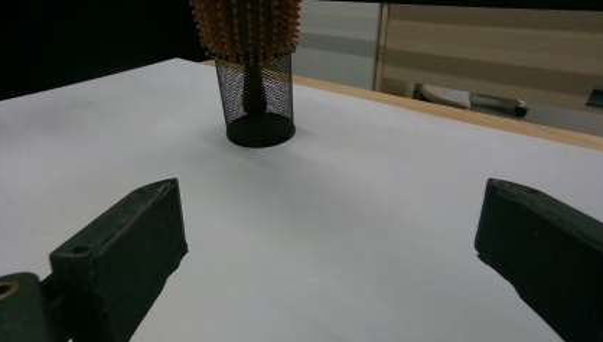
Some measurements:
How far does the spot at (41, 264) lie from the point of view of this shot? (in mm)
I'd estimate 217 millimetres.
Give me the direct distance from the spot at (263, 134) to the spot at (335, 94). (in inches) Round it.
Roughly 7 inches in a straight line.
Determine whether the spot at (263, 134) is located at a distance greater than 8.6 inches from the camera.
yes
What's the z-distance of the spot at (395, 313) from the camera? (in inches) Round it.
Approximately 7 inches.
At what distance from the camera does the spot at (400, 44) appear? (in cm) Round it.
Around 140 centimetres.
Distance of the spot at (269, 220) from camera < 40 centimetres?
yes
